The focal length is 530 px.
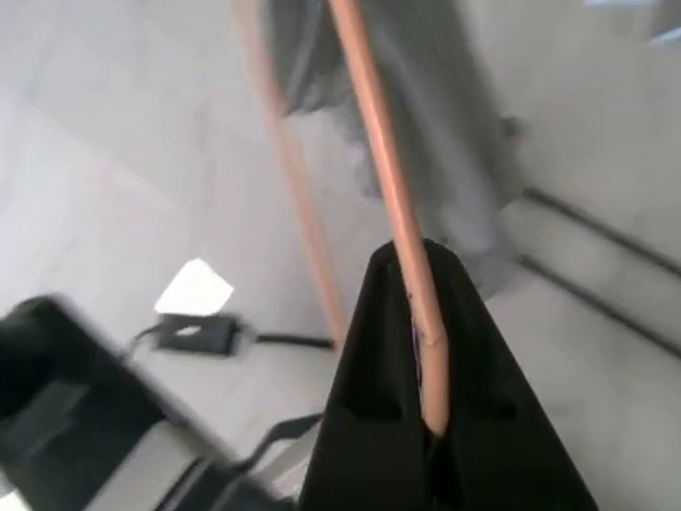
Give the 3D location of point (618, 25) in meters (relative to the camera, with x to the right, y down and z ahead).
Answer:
(0.659, -0.546, 1.205)

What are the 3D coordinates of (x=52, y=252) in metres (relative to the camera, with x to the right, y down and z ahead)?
(-0.840, -0.009, 1.561)

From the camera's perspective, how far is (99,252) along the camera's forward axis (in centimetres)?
151.3

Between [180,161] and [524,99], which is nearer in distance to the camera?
[524,99]

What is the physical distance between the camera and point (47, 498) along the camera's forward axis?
0.472 m

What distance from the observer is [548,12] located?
128.3 cm

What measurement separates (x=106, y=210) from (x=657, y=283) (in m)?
1.438

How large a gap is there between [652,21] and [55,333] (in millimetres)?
1336

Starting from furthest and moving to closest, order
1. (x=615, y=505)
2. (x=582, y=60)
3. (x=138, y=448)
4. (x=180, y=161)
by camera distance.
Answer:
(x=180, y=161), (x=582, y=60), (x=615, y=505), (x=138, y=448)

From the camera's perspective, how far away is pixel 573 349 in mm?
1027

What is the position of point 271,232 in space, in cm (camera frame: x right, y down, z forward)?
(-17.5, -5.9, 136.3)

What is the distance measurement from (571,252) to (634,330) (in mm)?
201

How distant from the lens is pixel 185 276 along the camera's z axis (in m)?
1.401

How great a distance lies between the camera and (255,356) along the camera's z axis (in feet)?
4.163

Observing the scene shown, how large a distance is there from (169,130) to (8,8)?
97.4 centimetres

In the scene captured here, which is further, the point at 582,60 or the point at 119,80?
the point at 119,80

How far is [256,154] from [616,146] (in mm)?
906

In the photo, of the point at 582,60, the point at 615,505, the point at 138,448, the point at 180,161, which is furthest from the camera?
the point at 180,161

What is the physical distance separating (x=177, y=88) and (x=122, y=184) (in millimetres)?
345

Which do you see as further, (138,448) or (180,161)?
(180,161)

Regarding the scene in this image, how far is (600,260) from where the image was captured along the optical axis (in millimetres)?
1062

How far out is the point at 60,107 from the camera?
1.738 meters

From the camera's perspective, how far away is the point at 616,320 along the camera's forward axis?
101.4 centimetres
